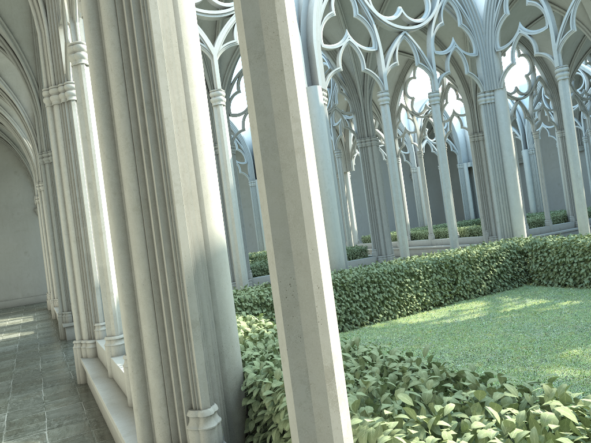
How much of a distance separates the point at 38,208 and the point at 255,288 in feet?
44.5

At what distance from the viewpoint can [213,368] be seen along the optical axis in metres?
2.89

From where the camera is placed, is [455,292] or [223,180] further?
[455,292]

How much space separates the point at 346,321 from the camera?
7803 mm

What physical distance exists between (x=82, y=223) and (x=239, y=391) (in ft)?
15.4

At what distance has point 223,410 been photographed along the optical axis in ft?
9.82

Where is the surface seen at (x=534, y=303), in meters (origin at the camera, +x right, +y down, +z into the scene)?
(3.70, 1.26, 7.91)

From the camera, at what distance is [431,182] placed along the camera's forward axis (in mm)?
32884

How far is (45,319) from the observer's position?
1538 cm

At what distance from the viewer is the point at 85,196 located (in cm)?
688

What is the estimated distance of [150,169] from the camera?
2850 millimetres

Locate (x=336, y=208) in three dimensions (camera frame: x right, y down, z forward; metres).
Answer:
(0.70, -0.22, 8.70)

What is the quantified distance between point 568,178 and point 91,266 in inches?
714

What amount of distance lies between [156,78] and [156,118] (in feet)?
0.72

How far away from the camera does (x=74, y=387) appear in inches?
267

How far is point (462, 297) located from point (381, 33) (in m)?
8.77

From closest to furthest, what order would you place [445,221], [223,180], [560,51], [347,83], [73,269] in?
[73,269] → [223,180] → [560,51] → [347,83] → [445,221]

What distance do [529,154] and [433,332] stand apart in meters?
21.2

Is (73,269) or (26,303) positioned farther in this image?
(26,303)

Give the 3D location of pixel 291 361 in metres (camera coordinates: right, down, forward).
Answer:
(-0.01, 0.42, 1.54)

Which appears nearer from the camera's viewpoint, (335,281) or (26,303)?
(335,281)

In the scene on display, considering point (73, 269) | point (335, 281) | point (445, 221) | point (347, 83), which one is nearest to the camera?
point (73, 269)

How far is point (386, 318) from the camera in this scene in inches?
322
